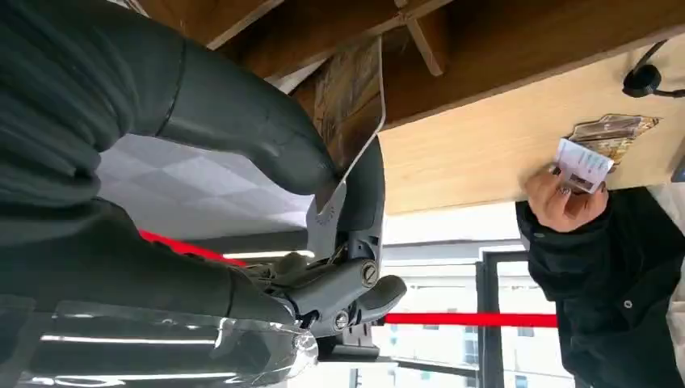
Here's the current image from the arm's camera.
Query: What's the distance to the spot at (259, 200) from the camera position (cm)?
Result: 289.4 centimeters.
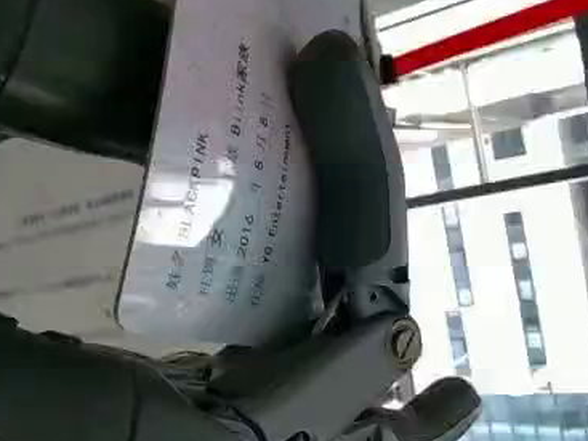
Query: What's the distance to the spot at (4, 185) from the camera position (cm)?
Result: 420.6 centimeters.
